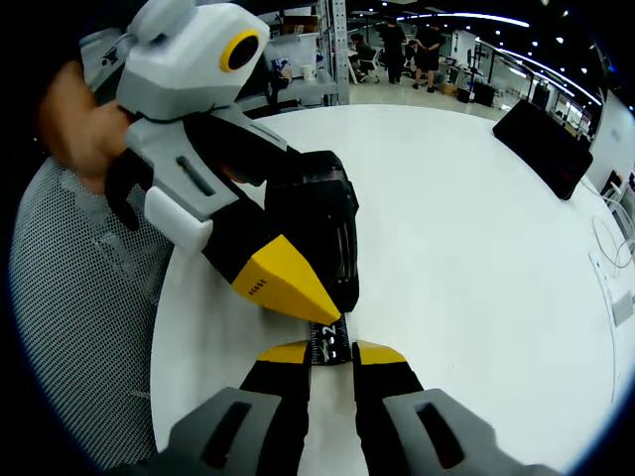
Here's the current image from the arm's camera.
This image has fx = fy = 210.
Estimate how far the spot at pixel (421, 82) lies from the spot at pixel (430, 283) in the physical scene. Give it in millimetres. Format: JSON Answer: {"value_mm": 4705}
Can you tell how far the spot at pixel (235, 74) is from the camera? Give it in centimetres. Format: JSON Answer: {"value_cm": 8.6}
